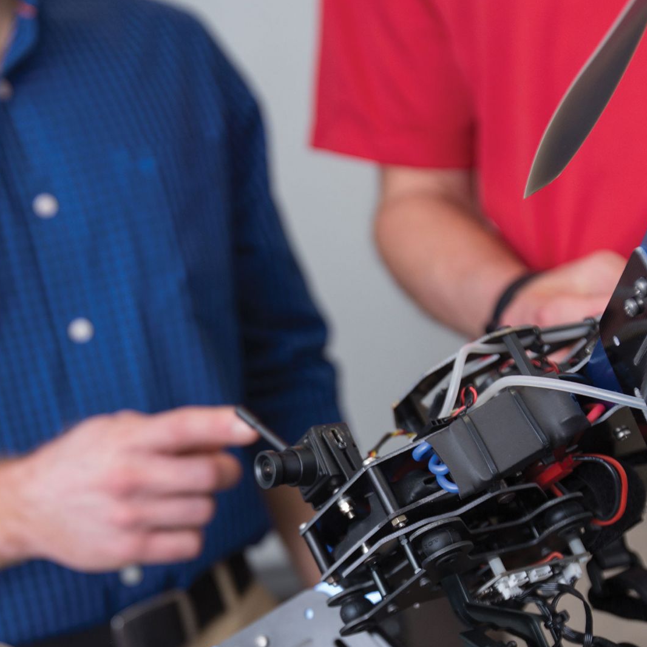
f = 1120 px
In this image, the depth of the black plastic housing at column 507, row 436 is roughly 53.3 cm.
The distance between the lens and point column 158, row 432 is 84.5 cm.
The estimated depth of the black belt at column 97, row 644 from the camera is 111.8 cm.
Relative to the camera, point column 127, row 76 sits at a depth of 123.1 cm.
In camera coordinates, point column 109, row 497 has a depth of 86.6 cm.
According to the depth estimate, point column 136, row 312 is 114.9 cm from the camera.
